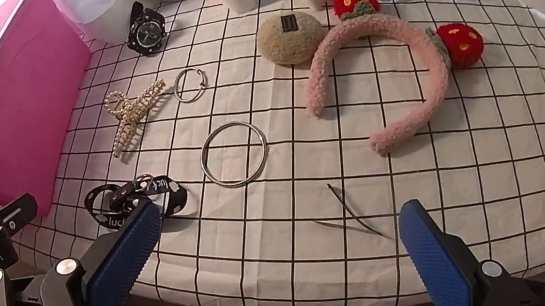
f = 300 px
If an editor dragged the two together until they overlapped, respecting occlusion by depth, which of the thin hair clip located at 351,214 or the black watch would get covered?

the black watch

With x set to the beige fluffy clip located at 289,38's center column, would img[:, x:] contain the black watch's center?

no

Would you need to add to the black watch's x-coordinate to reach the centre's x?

yes

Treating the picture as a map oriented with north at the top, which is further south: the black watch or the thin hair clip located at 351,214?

the thin hair clip

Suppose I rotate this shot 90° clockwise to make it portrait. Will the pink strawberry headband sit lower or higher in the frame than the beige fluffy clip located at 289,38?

lower

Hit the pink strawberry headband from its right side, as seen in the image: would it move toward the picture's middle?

yes

